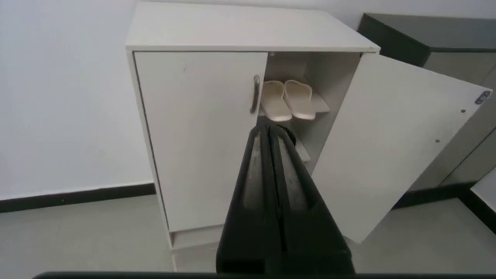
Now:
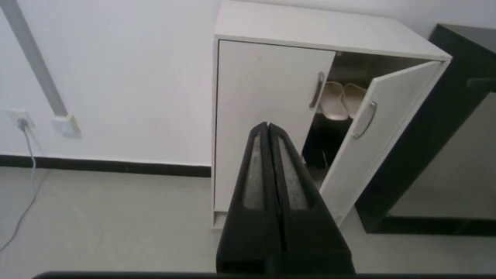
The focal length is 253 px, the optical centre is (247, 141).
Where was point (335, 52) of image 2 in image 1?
[268, 52]
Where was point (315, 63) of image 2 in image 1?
[248, 66]
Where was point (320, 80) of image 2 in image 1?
[257, 83]
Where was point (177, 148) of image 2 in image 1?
[118, 168]
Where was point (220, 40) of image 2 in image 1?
[135, 52]
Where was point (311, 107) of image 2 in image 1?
[251, 112]
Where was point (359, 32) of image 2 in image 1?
[291, 28]
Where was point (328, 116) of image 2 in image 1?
[272, 118]
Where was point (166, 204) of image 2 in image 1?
[115, 232]
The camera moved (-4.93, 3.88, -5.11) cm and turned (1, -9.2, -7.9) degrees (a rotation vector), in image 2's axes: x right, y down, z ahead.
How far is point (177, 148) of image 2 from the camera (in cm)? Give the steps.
In image 1: (118, 168)
Lens distortion: small
Without the rotation = (118, 168) rotated by (-1, 9.2, 7.9) degrees = (163, 156)
Parallax in x = 163 − 177 = -14 px
Pixels from centre = 163 − 247 = -84 px
Depth = (focal length × move right − pixels from centre × move ahead) / parallax = (253 × (-4.93) − (-84) × (-5.11)) / (-14) = (-1247.29 − 429.24) / (-14) = -1676.53 / (-14) = 119.8 cm
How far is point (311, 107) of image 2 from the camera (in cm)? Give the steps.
In image 1: (251, 112)
Lens distortion: small
Without the rotation = (251, 112) rotated by (-1, 9.2, 7.9) degrees = (296, 120)
Parallax in x = 296 − 311 = -15 px
Pixels from centre = 296 − 247 = 49 px
Depth = (focal length × move right − pixels from centre × move ahead) / parallax = (253 × (-4.93) − 49 × (-5.11)) / (-15) = (-1247.29 − (-250.39)) / (-15) = -996.9 / (-15) = 66.5 cm
